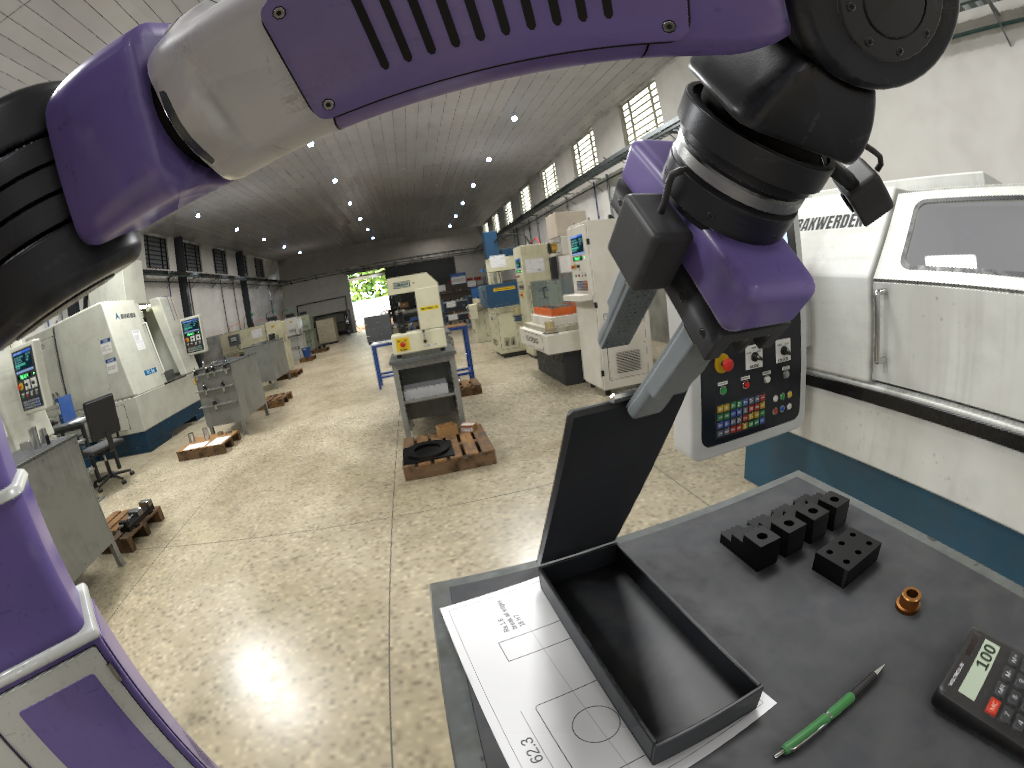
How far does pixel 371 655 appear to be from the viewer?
1441 mm

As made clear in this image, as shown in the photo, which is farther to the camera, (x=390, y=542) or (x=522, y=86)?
(x=522, y=86)

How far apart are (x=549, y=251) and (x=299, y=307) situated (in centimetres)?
1798.2

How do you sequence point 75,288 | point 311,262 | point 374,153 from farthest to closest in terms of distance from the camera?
1. point 311,262
2. point 374,153
3. point 75,288

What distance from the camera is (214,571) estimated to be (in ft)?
6.58

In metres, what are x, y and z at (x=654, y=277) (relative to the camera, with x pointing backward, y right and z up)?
(-0.191, 0.064, 0.048)

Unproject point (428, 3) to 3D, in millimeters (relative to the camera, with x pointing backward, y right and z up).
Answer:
(-85, -22, 99)

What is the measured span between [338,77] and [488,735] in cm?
42.1

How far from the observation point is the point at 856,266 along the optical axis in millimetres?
1242

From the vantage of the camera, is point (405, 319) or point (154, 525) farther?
point (405, 319)

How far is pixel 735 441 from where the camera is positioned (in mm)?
1489

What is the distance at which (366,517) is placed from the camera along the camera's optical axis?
258.3 cm

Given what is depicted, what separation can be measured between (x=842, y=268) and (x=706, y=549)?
1.43 metres

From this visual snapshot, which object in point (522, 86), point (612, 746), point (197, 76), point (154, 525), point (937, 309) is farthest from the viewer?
point (522, 86)

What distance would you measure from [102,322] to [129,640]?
485.9 cm

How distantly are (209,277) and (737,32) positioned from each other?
46.017 feet

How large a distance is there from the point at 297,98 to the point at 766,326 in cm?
20.3

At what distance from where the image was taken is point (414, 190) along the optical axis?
11.26 m

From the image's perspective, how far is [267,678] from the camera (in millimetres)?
1282

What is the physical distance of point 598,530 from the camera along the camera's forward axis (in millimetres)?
449

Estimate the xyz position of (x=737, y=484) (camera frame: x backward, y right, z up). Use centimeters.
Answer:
(-231.3, 130.5, -58.2)

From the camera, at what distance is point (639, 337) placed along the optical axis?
14.346 ft

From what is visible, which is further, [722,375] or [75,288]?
[722,375]
